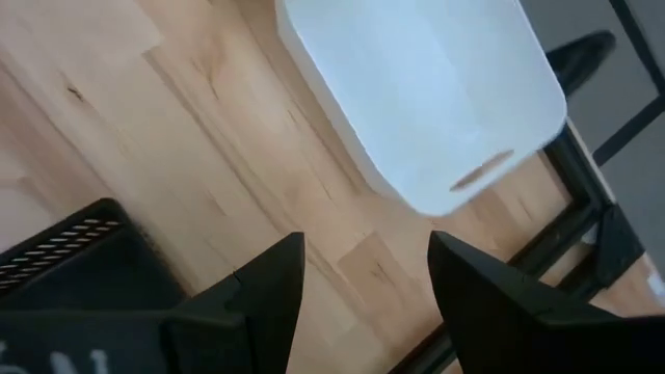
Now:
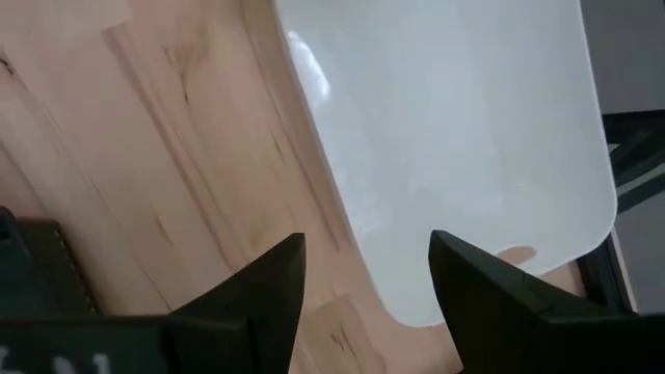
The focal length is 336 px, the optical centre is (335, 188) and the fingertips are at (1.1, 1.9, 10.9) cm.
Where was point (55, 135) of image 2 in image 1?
[119, 141]
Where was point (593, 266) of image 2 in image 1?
[559, 151]
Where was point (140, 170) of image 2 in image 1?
[189, 158]
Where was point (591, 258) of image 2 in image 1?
[556, 145]
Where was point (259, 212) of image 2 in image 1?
[290, 176]
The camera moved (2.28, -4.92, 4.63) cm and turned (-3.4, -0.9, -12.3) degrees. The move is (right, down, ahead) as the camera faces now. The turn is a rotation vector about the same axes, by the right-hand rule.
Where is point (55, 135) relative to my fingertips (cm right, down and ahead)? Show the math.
Match in image 1: (119, 141)
Lens distortion: small
Without the rotation = (119, 141) rotated by (3.4, 0.9, 12.3) degrees = (140, 76)
Shift in x = 140 - 55 = 85 px
Pixels from centre = 140 - 335 = -195 px
Depth = (focal length · move right - pixels from centre · move ahead) / shift = (336 · 2.28 - (-195) · 4.63) / 85 = (766.08 - (-902.85)) / 85 = 1668.93 / 85 = 19.6 cm
Right of the camera ≈ -16.6 cm
Down from the camera ≈ -3.1 cm
Offset = (right, down, depth) - fingertips = (-16.6, -3.1, 19.6) - (1.1, 1.9, 10.9) = (-17.7, -5.0, 8.7) cm
Would closing now pinch that exact spot? no
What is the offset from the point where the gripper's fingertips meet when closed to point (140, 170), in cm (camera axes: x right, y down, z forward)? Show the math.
Match in image 1: (189, 158)
Lens distortion: small
Without the rotation = (189, 158) rotated by (3.4, 0.9, 12.3) degrees = (206, 108)
Shift in x = 206 - 140 = 66 px
Pixels from centre = 206 - 335 = -129 px
Depth = (focal length · move right - pixels from centre · move ahead) / shift = (336 · 2.28 - (-129) · 4.63) / 66 = (766.08 - (-597.27)) / 66 = 1363.35 / 66 = 20.7 cm
Right of the camera = (x - centre x) · depth / focal length = (140 - 335) · 20.7 / 336 = -12.0 cm
Down from the camera = (y - centre y) · depth / focal length = (170 - 188) · 20.7 / 336 = -1.1 cm
Offset = (right, down, depth) - fingertips = (-12.0, -1.1, 20.7) - (1.1, 1.9, 10.9) = (-13.1, -3.0, 9.8) cm
Would closing now pinch that exact spot? no
